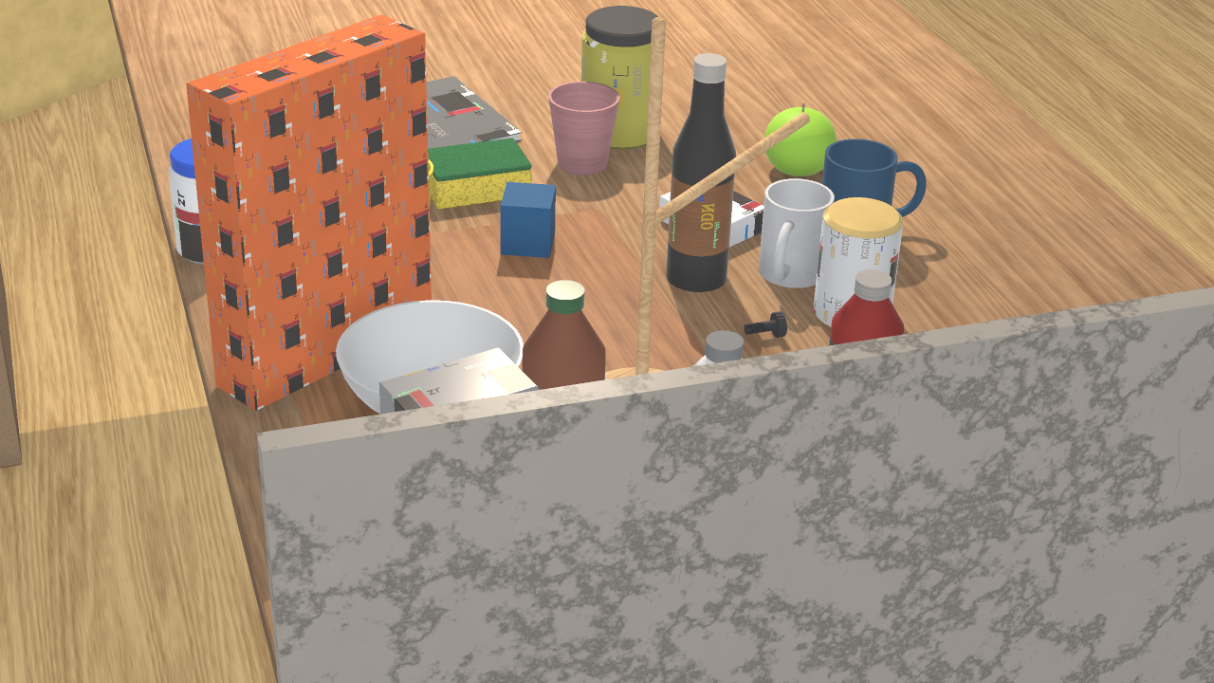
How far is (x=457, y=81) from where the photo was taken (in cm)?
219.4

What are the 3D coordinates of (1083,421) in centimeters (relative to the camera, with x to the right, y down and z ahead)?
(33.7, 5.7, 132.5)

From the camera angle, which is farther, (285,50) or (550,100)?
(550,100)

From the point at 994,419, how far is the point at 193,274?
861 mm

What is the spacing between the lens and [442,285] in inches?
71.64

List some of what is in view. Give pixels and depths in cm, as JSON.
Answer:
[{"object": "mug", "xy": [792, 231], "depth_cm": 180.4}, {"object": "can", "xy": [855, 249], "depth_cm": 171.7}]

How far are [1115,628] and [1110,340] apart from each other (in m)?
0.28

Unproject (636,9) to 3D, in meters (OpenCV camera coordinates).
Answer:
(0.033, -0.364, 2.062)

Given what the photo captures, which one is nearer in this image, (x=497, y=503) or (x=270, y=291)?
(x=497, y=503)

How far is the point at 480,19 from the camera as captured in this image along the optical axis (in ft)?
7.80

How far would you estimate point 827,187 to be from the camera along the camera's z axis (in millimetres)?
1834

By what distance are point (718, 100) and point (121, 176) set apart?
2.49 m

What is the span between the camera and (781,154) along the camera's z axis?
6.567 feet

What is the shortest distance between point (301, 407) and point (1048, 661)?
664 mm

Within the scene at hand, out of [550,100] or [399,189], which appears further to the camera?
[550,100]

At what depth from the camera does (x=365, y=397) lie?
62.10 inches

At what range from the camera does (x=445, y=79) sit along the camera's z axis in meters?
2.20

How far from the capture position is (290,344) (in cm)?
162.9
